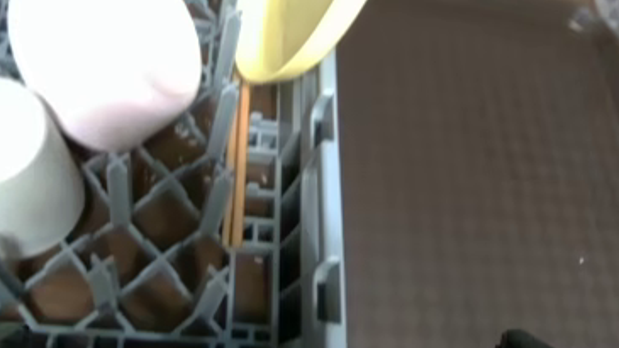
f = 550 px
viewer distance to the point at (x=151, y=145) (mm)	371
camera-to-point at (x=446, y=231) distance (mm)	404
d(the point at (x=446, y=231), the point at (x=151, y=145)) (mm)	217
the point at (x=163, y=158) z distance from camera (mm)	369
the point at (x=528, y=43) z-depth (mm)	516
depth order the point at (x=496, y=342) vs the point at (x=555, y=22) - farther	point at (x=555, y=22)
